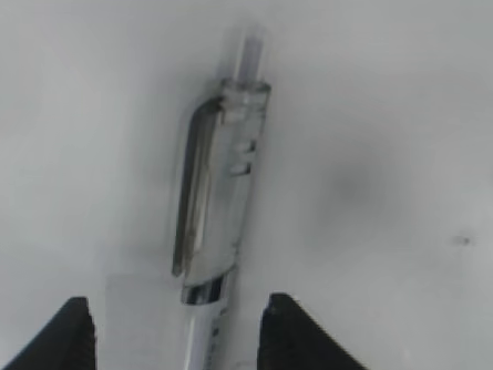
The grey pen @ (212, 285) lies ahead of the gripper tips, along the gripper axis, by 0.006 meters.
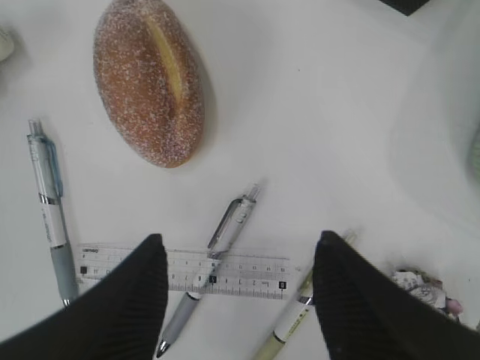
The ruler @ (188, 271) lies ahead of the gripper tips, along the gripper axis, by 0.116 meters.
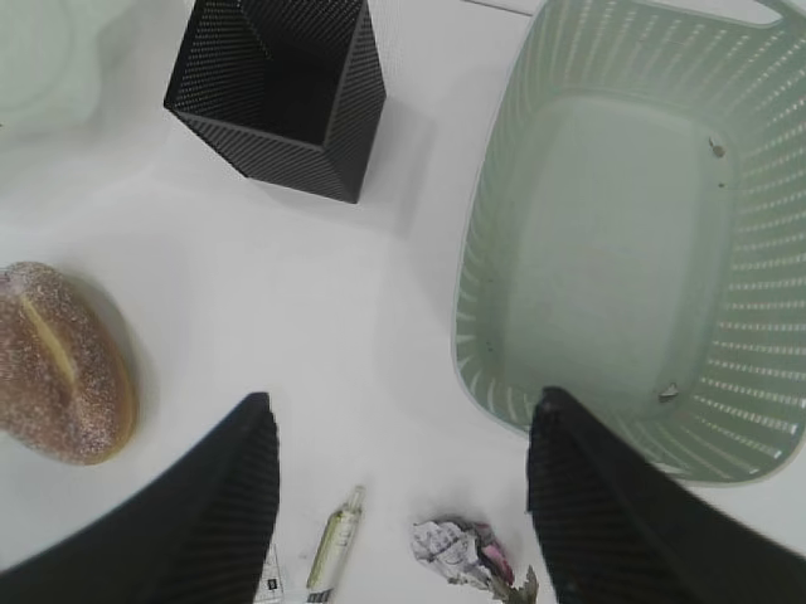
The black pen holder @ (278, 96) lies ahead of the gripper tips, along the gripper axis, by 0.284 meters.
